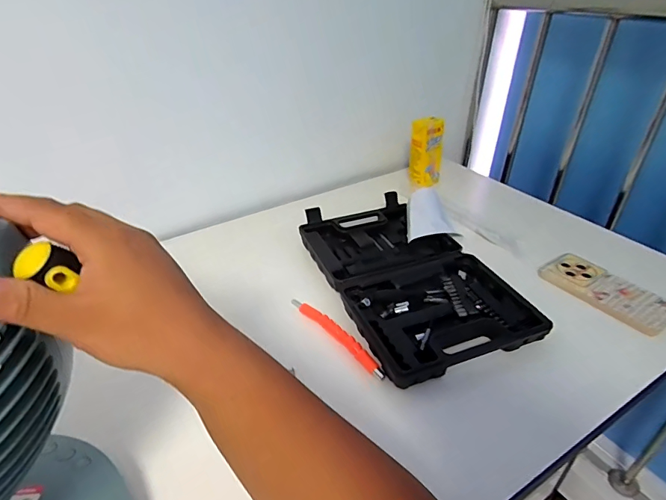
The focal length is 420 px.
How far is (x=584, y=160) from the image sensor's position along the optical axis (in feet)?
2.82

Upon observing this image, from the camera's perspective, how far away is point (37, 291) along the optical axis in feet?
0.64

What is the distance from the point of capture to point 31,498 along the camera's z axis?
323mm

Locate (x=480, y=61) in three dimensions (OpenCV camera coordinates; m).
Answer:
(0.329, -0.421, 0.948)

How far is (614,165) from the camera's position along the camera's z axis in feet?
2.63

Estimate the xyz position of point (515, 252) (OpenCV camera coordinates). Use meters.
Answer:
(0.291, 0.005, 0.675)

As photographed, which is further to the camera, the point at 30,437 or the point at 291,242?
the point at 291,242

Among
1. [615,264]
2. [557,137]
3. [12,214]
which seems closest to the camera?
[12,214]

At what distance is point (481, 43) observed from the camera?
91.4 centimetres

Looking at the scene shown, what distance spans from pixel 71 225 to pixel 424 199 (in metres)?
0.59

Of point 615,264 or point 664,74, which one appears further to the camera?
point 615,264

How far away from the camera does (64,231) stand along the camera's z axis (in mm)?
206

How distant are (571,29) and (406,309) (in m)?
0.65

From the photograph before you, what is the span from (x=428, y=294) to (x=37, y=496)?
0.46 metres

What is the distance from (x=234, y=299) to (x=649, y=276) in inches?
27.27

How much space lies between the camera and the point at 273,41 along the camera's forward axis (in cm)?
105.0

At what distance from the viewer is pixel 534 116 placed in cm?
97.3

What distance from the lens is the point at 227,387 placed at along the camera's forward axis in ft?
0.71

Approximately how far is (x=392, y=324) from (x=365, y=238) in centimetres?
20.0

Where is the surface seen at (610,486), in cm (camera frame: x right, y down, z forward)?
(65.1, 55.6, 99.1)

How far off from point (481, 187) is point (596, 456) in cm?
73.5

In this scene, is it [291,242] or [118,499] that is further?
[291,242]

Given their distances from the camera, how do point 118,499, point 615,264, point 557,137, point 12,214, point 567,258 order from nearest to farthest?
1. point 12,214
2. point 118,499
3. point 567,258
4. point 615,264
5. point 557,137
